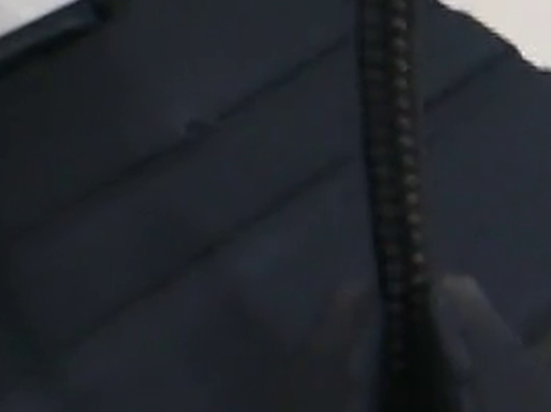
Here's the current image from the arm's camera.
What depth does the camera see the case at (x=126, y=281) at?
268 millimeters
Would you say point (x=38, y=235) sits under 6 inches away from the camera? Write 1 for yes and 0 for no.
0
